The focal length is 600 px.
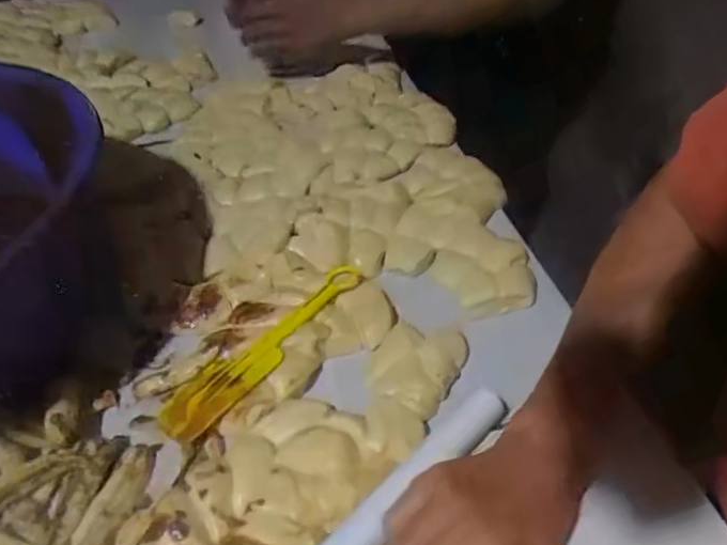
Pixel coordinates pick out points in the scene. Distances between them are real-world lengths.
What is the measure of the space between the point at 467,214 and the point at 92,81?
0.57 meters

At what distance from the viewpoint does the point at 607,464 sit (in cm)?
35.8

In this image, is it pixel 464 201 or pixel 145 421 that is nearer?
pixel 145 421

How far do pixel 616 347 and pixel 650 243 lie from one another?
0.07 metres

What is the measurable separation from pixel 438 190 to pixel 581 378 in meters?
0.28

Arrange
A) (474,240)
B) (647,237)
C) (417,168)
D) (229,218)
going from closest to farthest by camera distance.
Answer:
(647,237), (474,240), (229,218), (417,168)

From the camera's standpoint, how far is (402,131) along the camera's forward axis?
0.71 meters

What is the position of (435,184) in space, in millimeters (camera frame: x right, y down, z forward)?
(75, -91, 620)

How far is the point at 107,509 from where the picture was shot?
1.260ft

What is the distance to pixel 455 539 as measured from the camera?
0.30 metres

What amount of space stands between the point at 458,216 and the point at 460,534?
328 mm

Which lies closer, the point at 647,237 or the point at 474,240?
the point at 647,237

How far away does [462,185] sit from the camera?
59.9cm

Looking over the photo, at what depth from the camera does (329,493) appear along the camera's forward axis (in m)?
0.36

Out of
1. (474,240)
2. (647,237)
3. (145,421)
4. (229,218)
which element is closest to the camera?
(647,237)

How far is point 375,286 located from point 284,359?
0.351ft

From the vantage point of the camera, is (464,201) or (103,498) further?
(464,201)

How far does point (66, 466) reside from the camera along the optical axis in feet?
1.32

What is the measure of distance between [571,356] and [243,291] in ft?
0.89

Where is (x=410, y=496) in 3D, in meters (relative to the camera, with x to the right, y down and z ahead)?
(0.026, 0.126, 0.331)

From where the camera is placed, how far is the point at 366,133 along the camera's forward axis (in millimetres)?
695

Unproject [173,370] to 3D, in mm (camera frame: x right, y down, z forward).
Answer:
(-144, 75, 462)

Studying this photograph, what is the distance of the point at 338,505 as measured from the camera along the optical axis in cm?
36.1
